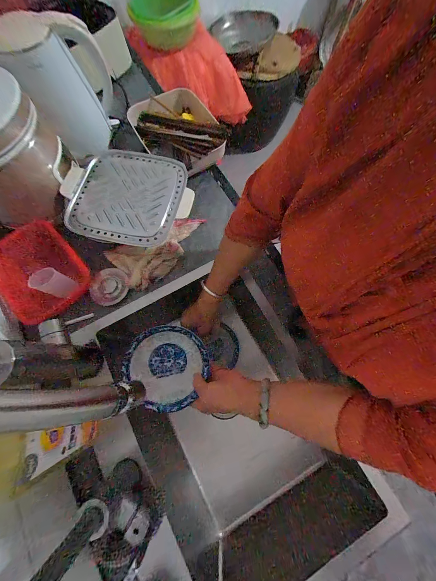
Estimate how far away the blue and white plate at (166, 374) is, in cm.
41.7
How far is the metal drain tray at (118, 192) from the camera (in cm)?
46.8
